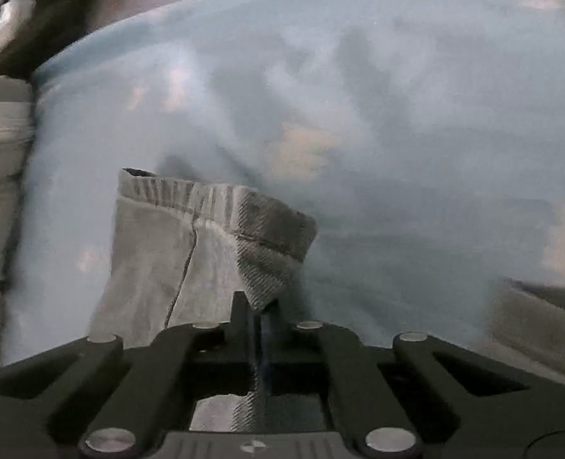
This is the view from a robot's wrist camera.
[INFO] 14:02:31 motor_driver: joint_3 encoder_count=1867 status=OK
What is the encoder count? The encoder count for joint_3 is 1867.
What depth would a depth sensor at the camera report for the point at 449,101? Its depth is about 19.2 cm.
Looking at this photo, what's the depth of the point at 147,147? Roughly 32.8 cm from the viewpoint.
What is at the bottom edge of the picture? A black gripper
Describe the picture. A black gripper is at a piece of grey fabric with a stitched edge, above a pale bluish surface with faint blurry patches.
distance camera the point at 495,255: Approximately 16.6 cm.
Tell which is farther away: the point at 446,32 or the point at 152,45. The point at 152,45 lies farther out.
